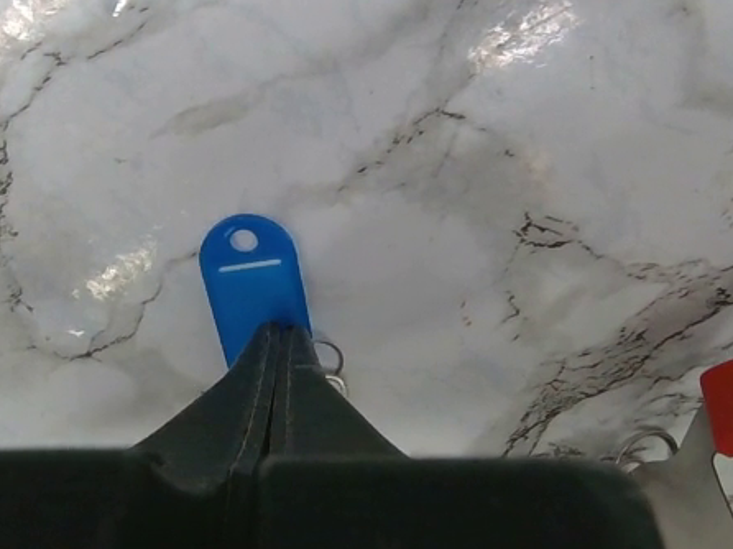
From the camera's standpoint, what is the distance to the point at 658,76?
132 millimetres

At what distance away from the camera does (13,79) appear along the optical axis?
0.394 feet

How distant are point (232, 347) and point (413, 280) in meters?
0.046

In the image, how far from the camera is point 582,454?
18.4 centimetres

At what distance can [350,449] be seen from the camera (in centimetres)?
8.0

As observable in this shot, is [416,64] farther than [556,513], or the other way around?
[416,64]

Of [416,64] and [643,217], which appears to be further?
[643,217]

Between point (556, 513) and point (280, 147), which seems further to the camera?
point (280, 147)

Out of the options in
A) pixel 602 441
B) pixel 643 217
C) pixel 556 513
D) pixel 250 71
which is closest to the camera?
pixel 556 513

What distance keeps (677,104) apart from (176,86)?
0.334 feet

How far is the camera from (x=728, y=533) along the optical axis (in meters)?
0.145

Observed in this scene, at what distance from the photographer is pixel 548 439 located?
7.09 inches

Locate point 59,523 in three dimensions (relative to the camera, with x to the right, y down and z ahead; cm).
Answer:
(-1.5, 1.2, 3.0)

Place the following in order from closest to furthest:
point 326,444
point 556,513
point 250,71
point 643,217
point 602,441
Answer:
point 556,513 → point 326,444 → point 250,71 → point 643,217 → point 602,441

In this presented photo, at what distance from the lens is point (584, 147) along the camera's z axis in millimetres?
139

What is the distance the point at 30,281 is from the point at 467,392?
0.363 feet

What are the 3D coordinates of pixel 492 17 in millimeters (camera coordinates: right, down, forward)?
(24, -49, 124)

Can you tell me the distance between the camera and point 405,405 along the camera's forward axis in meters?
0.170

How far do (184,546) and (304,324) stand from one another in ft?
0.343

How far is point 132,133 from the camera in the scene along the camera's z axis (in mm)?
128

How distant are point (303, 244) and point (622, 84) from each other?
0.241 ft

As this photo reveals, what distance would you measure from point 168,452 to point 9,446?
0.390ft

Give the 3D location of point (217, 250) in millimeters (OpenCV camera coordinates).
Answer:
(-33, -5, 141)
